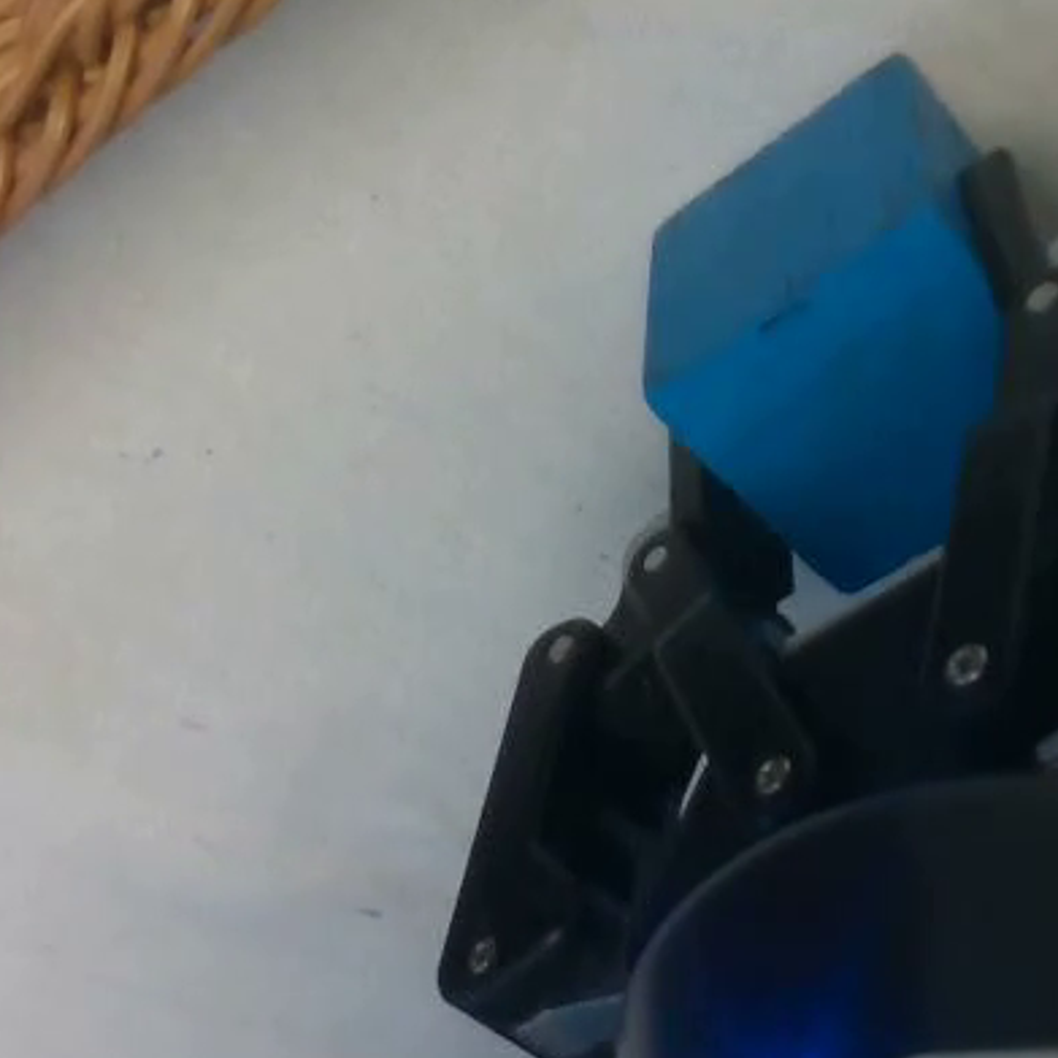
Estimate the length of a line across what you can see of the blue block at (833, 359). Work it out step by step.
Real size: about 4.9 cm
Opposite edges: (699, 461), (982, 248)
Apparent size = sqrt((982 - 699)^2 + (461 - 248)^2) = 354 px
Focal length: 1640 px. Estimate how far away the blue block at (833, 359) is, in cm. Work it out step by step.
Depth = focal length * real size / apparent size = 1640 * 4.9 / 354 = 22.7 cm
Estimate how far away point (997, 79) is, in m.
0.25
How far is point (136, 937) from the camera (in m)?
0.41
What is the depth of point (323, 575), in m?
0.33
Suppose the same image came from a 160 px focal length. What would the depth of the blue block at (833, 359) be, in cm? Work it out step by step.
Depth = focal length * real size / apparent size = 160 * 4.9 / 354 = 2.2 cm
